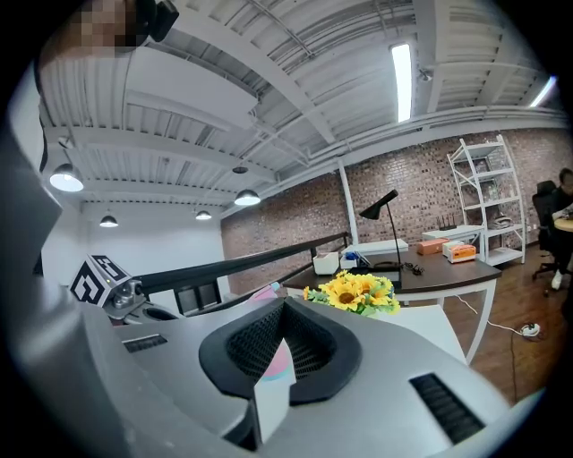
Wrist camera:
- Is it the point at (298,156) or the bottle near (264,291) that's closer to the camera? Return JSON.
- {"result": "bottle near (264,291)"}
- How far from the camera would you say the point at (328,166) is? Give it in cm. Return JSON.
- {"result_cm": 281}
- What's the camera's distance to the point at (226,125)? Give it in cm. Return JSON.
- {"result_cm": 161}
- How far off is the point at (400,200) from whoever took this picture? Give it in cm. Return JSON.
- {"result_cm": 199}
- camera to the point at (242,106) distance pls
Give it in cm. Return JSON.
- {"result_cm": 126}
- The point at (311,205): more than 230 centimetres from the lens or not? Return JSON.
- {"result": true}
